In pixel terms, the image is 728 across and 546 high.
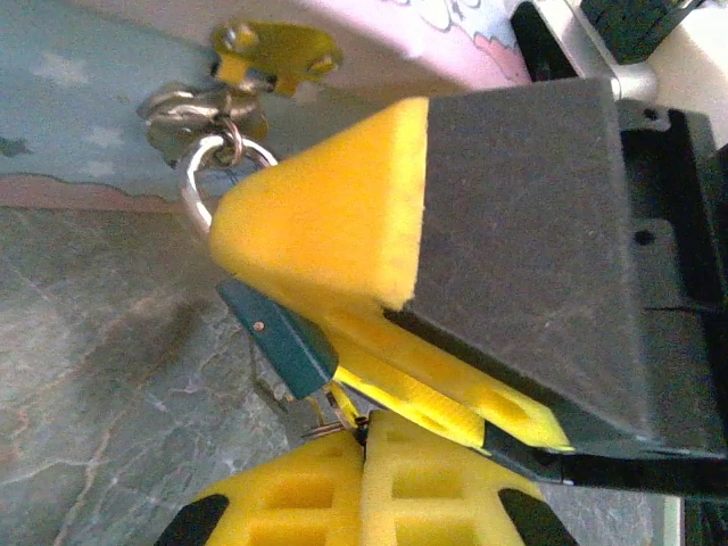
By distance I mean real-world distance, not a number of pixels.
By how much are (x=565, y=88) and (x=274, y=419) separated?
0.10 m

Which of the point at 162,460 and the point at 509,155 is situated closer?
the point at 509,155

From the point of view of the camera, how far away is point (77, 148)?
7.7 cm

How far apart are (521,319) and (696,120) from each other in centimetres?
5.6

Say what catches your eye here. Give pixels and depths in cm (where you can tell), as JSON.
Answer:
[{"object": "metal ring", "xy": [203, 182]}, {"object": "padlock", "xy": [279, 339], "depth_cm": 7.4}]

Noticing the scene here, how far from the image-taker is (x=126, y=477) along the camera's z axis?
91 mm

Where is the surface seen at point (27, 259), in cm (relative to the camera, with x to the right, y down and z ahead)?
(-6.7, -0.3, 9.0)

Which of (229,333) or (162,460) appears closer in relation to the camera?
(162,460)

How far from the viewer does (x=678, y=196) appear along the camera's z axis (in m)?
0.08

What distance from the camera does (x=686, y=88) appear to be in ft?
0.35

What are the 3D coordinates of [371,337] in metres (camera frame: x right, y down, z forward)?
(0.002, 0.009, 0.062)

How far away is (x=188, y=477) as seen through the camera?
0.10m

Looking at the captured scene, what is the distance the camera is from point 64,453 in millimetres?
85

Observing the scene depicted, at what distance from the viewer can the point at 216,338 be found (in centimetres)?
11.5

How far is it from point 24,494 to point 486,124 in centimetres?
9.9

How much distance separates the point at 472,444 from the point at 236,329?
0.07 meters

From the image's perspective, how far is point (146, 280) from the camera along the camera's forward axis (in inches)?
4.18

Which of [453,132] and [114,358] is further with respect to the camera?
[114,358]
